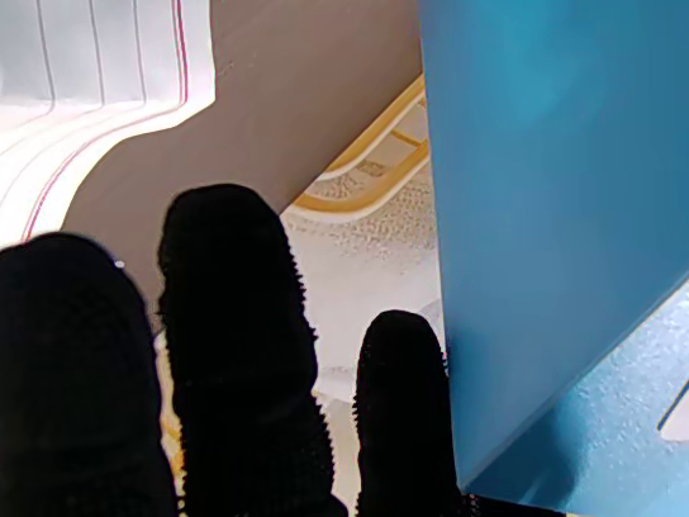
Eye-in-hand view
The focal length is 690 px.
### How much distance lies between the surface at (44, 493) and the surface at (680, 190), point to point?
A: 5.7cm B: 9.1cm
B

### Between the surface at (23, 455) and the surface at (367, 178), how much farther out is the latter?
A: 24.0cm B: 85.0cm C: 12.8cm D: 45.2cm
D

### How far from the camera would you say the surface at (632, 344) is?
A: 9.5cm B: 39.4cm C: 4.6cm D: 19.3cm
A

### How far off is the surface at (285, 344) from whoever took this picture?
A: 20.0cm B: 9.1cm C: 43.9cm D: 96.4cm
B

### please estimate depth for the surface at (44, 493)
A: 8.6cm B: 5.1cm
A

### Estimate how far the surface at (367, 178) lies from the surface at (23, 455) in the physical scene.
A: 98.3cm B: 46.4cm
B

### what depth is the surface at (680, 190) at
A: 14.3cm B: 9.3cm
B

